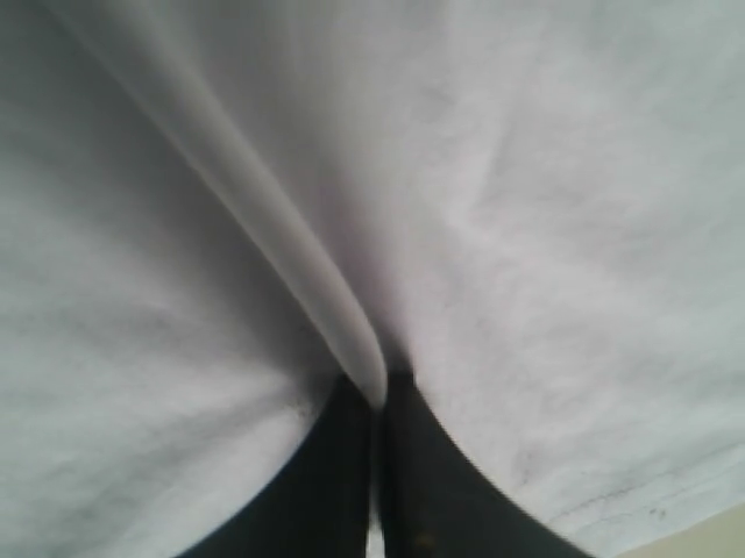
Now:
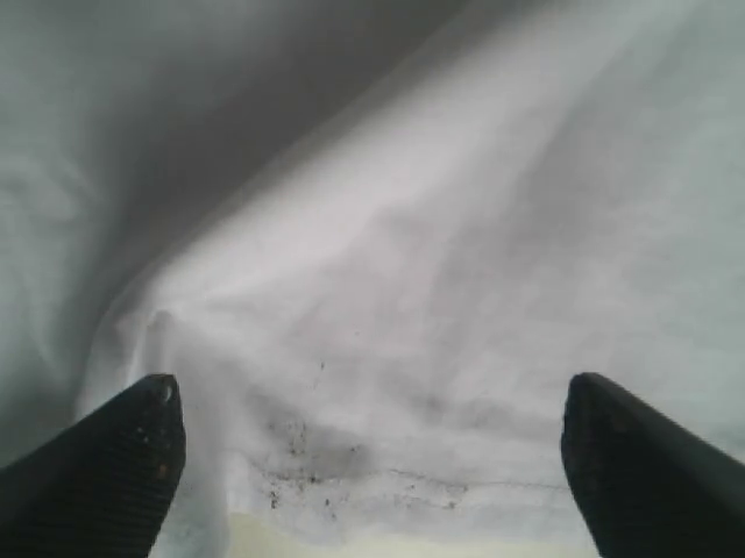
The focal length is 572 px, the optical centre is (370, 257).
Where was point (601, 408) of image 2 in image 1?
on the gripper
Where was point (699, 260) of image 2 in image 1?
[582, 134]
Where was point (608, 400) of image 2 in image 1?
on the gripper
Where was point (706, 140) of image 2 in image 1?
out of view
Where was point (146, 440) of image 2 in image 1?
on the gripper
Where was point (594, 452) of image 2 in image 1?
on the gripper
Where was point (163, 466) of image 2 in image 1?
on the gripper
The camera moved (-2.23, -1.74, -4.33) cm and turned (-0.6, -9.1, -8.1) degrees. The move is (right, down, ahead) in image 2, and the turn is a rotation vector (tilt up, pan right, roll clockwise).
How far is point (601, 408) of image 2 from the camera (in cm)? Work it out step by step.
Match in image 1: it moves with the camera, so can't triangulate
Depth by eye ≈ 10.2 cm
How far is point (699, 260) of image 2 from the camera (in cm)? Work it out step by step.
Match in image 1: (582, 134)
Lens distortion: small
Without the rotation = (582, 134) rotated by (0.6, 9.1, 8.1) degrees = (711, 158)
Shift in y = 158 - 260 = -102 px
Pixels from centre = 158 - 257 = -99 px
Depth = (focal length · move down - pixels from centre · move ahead) / shift = (572 · (-1.74) - (-99) · (-4.33)) / (-102) = (-995.28 - 428.67) / (-102) = -1423.95 / (-102) = 14.0 cm
